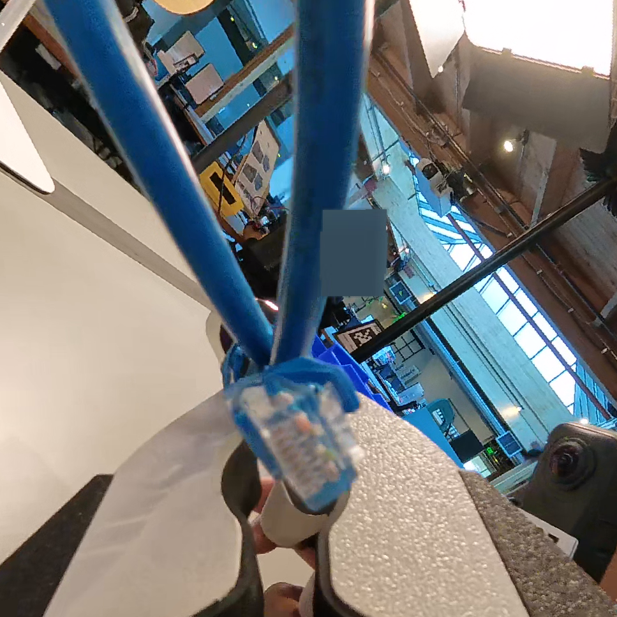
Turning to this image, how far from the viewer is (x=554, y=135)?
74.0cm

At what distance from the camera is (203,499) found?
0.081 meters

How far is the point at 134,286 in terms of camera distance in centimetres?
43.6

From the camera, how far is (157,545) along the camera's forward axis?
0.236 ft

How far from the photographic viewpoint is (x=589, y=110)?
68.2 centimetres

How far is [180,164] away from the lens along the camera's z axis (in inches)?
2.83

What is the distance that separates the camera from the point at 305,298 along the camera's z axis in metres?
0.081
